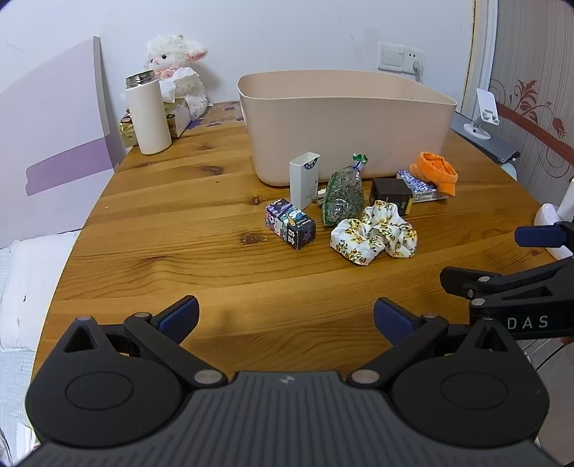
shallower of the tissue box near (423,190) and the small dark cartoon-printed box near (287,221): small dark cartoon-printed box
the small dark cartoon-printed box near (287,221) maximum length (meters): 0.058
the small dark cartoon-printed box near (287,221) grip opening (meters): 0.033
